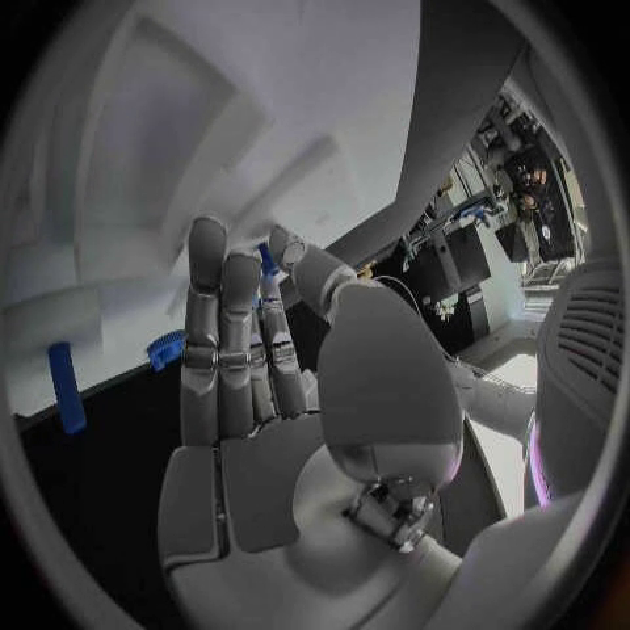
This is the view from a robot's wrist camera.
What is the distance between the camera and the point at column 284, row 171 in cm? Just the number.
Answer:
7.6
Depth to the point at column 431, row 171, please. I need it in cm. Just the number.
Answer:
16.2
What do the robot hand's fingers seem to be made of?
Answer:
They seem to be made of grey plastic or rubbery pads with shiny metal joints.
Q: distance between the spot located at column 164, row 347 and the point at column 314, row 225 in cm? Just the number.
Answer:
20.7
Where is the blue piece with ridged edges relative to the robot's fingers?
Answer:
Just left of the fingers
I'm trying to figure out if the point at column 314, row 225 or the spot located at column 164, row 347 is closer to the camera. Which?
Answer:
point at column 314, row 225
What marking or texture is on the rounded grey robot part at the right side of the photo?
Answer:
It has a row of dark, parallel slots like a vent.
